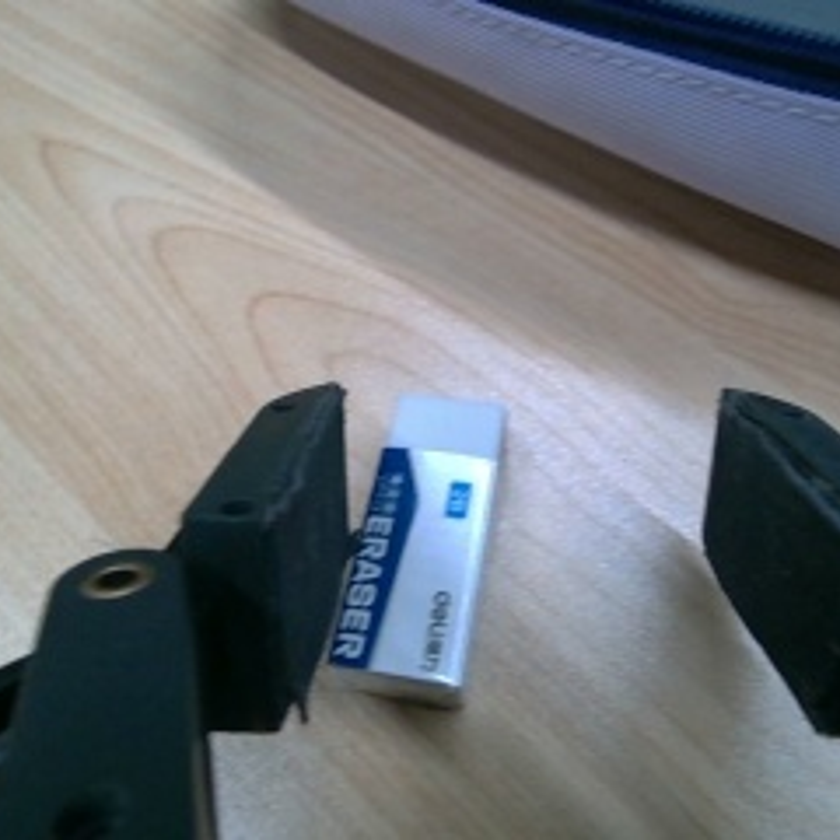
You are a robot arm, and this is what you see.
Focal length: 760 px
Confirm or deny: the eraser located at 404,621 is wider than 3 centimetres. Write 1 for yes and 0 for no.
0
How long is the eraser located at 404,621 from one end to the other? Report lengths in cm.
4.3 centimetres
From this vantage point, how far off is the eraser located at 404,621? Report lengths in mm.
98 millimetres
